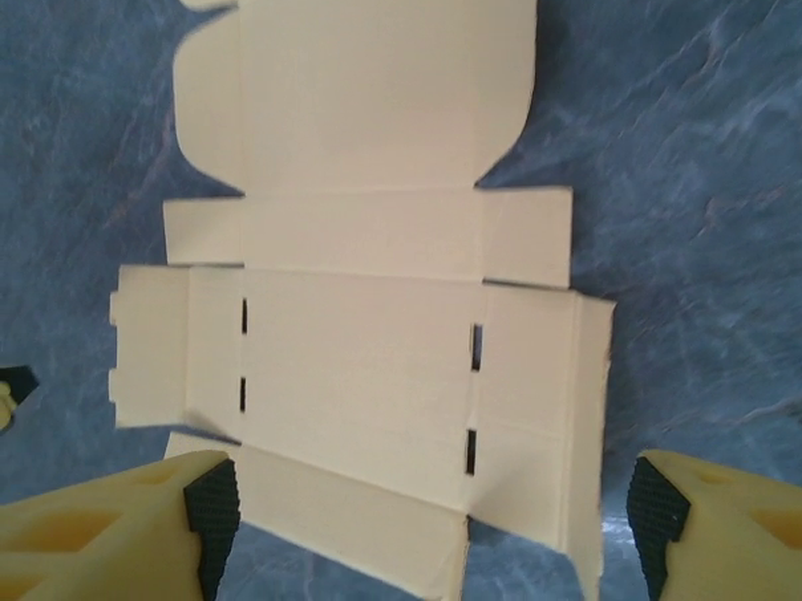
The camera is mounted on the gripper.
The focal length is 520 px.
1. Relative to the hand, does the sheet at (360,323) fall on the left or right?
left
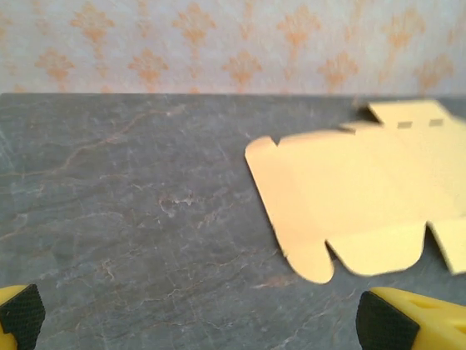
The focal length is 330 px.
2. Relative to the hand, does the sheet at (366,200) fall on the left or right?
right
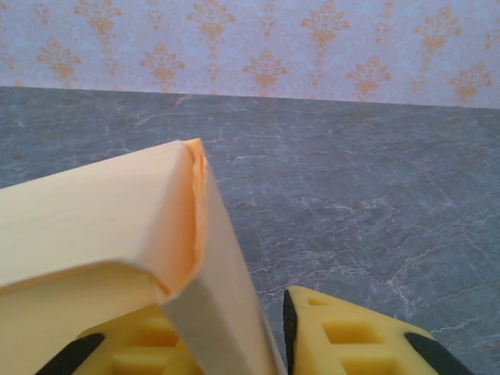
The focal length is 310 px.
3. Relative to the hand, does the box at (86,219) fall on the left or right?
left
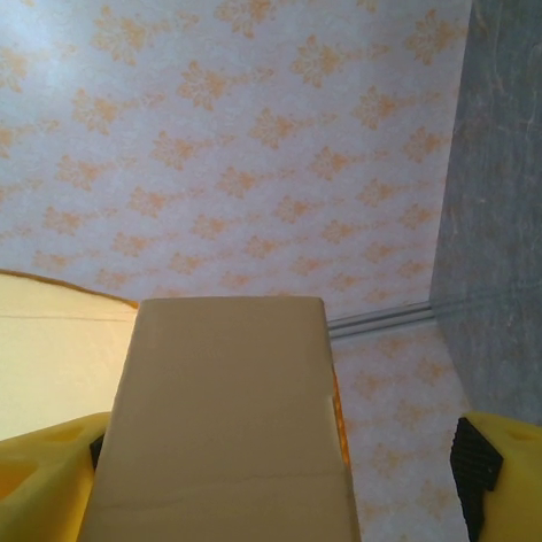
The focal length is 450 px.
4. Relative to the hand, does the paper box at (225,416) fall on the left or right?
left
